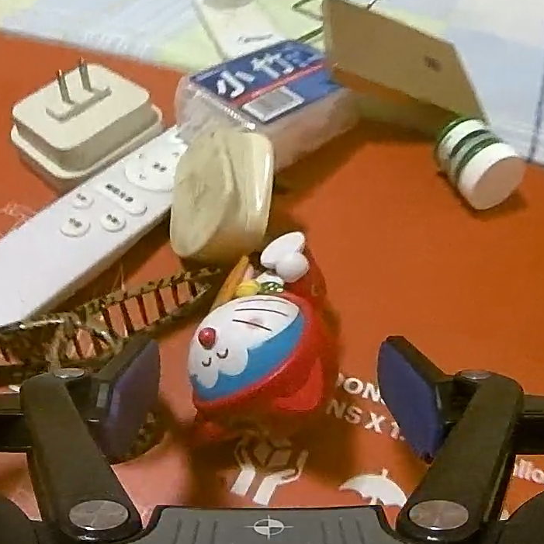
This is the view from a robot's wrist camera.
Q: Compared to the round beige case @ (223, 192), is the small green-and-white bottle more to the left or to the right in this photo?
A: right
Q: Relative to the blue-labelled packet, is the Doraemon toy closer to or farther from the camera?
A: closer
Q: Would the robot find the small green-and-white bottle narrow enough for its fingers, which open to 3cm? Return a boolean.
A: False
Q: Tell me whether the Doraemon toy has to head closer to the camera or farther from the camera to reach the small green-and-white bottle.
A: farther
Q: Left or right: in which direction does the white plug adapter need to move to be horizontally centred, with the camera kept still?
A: right
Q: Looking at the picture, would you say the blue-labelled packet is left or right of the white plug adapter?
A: right
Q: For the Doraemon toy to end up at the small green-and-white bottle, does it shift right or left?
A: right
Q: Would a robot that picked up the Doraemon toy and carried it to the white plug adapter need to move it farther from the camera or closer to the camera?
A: farther
